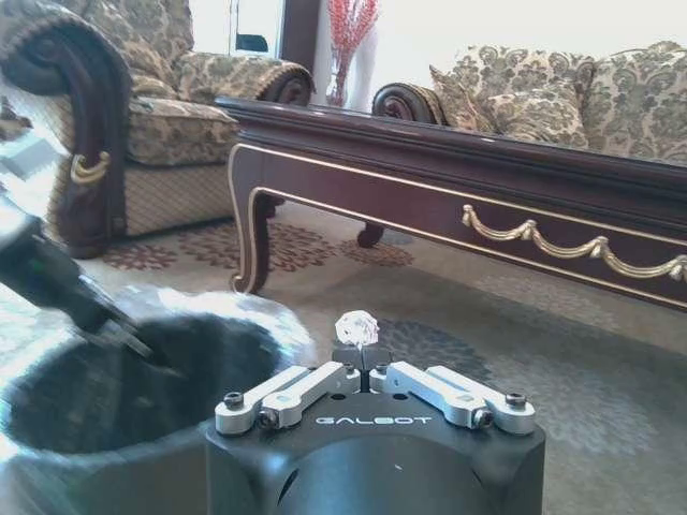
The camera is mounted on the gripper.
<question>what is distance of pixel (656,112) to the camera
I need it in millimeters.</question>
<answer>Close to 1961 mm.</answer>
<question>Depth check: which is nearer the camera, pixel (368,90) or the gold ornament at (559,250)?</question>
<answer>Pretty sure it's the gold ornament at (559,250).</answer>
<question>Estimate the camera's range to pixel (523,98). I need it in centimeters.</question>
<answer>Maybe 208.4 cm.</answer>
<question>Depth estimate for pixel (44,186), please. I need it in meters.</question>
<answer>Looks like 1.145 m.</answer>
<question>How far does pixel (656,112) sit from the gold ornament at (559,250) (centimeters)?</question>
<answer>Approximately 181.3 cm.</answer>
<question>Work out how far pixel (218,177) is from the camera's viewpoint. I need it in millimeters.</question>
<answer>Its depth is about 1594 mm.</answer>
